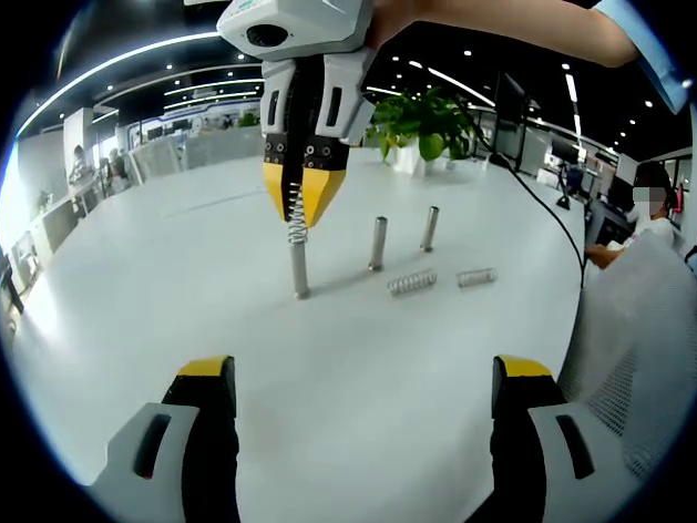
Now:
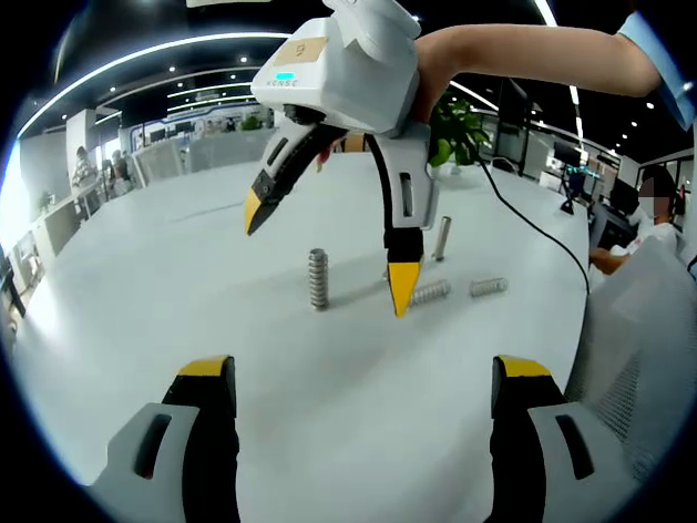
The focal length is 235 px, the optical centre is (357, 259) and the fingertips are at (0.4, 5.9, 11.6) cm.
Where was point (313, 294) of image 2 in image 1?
[296, 282]
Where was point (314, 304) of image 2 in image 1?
[299, 293]
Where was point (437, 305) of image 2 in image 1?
[424, 295]
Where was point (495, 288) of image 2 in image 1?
[485, 279]
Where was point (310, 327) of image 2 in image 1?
[300, 317]
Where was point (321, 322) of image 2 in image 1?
[310, 312]
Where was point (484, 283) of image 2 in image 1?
[473, 273]
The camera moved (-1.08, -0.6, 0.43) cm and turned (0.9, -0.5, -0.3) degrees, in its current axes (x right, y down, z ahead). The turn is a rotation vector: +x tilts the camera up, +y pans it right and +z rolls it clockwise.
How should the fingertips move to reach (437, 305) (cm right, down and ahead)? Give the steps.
In image 1: (424, 295)
Lens distortion: too large to triangulate
Depth: about 22.2 cm
Right of the camera: about 8.0 cm
Down from the camera: about 4.7 cm
Offset = (right, down, depth) - fingertips = (8.0, 4.7, 22.2) - (0.4, 5.9, 11.6) = (7.6, -1.2, 10.6) cm
Would the fingertips close on that exact spot? no
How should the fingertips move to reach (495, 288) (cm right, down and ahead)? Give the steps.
In image 1: (485, 279)
Lens distortion: too large to triangulate
Depth: about 23.7 cm
Right of the camera: about 16.0 cm
Down from the camera: about 3.4 cm
Offset = (right, down, depth) - fingertips = (16.0, 3.4, 23.7) - (0.4, 5.9, 11.6) = (15.6, -2.5, 12.1) cm
Would the fingertips close on that exact spot? no
